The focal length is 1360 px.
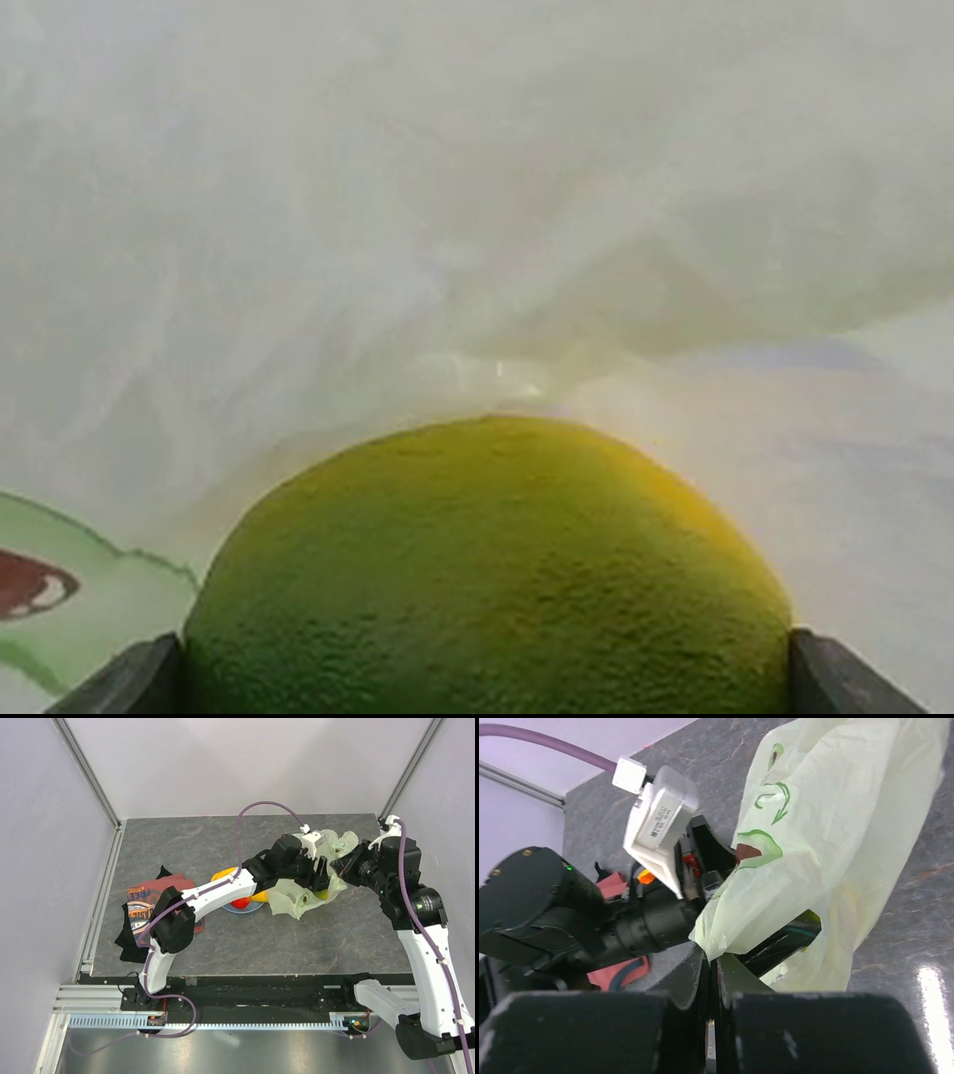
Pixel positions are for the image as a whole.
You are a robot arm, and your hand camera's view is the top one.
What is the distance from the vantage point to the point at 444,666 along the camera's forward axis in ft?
0.420

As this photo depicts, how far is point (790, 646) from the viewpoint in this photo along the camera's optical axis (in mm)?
142

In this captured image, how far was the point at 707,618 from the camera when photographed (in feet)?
0.441

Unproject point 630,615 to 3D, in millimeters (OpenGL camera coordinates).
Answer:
(15, -25, -131)

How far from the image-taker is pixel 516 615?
130 millimetres

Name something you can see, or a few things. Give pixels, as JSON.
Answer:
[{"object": "bag", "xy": [835, 57]}]

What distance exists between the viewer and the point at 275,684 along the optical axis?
13.2cm

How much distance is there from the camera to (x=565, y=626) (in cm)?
12.9

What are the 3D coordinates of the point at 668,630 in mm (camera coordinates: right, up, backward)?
(19, -27, -132)

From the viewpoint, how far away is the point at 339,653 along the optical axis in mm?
131

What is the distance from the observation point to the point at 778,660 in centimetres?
13.9
